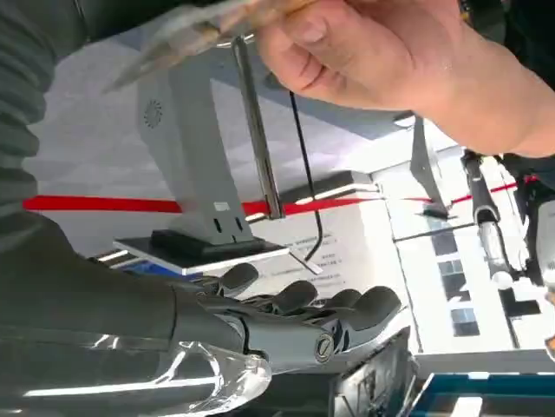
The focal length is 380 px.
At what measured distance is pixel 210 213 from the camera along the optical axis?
1.141 meters

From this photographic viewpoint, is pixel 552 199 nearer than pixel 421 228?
Yes

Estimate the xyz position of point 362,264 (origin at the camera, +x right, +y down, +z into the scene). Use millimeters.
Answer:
(1174, 768, 5113)

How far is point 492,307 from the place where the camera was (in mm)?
4977

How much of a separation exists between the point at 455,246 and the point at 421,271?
612 mm

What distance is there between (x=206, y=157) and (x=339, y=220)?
418.9 centimetres

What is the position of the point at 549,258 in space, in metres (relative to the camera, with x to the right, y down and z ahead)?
(1.087, 0.200, 1.457)

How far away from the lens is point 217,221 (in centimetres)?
114.8

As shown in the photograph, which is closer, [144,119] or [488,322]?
[144,119]

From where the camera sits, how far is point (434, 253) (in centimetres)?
542.7

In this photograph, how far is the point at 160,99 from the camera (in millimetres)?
1190

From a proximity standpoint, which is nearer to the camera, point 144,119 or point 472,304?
point 144,119

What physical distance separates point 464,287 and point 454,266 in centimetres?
31.1

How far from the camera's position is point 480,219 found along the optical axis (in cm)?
165.6

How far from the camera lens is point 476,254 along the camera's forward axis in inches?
201.05

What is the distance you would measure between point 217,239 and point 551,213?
4.331ft

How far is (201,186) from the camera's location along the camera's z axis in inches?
45.43
